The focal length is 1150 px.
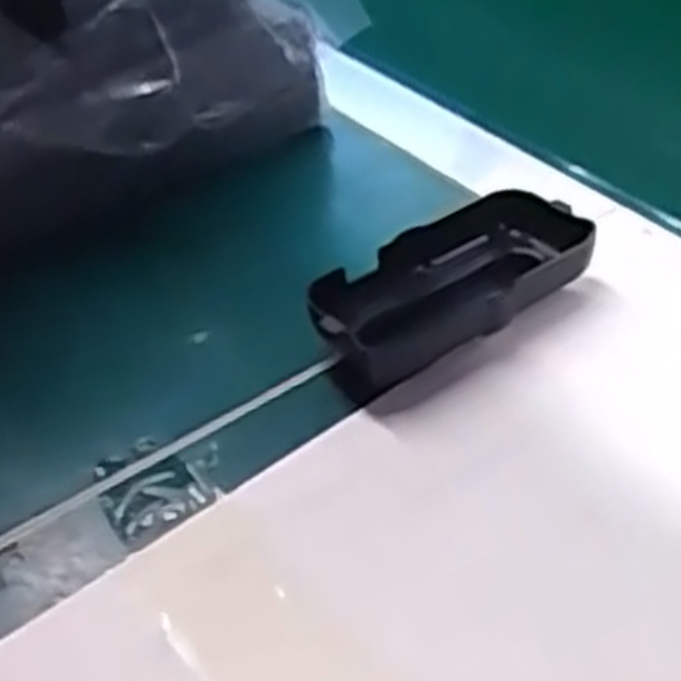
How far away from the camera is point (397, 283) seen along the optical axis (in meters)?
0.437

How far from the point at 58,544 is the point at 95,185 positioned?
168 millimetres

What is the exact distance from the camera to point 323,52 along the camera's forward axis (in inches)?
20.92

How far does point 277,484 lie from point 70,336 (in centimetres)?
15.3

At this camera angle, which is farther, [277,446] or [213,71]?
[213,71]

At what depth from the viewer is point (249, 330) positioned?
0.517m

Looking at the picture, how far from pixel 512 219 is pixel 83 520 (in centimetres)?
19.7

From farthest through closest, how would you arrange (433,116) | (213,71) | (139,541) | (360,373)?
(433,116) → (213,71) → (360,373) → (139,541)

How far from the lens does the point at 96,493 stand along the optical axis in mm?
382

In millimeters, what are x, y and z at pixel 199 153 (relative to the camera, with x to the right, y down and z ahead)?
(-58, -78, 499)

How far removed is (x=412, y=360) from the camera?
1.337ft

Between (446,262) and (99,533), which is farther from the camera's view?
(446,262)

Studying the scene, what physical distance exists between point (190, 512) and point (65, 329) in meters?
0.147

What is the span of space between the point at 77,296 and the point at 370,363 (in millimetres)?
150

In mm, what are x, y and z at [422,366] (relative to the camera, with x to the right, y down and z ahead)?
(30, 10, 410)

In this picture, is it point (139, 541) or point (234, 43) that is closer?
point (139, 541)

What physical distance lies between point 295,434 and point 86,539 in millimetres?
77

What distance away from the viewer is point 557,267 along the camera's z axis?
1.414 feet

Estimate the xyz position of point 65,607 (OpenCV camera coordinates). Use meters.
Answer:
(-0.081, 0.079, 0.343)

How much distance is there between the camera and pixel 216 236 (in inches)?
20.01

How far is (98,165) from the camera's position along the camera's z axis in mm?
474

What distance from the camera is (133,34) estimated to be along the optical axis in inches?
18.46

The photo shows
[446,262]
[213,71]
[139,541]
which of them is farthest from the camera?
[213,71]
